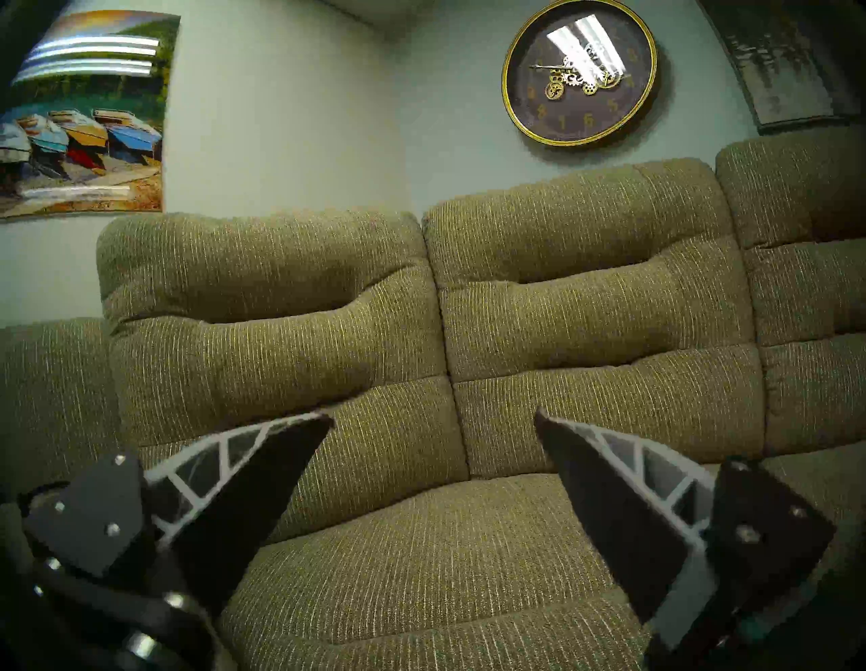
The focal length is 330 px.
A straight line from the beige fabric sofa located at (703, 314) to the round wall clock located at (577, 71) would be 1.02 m long.
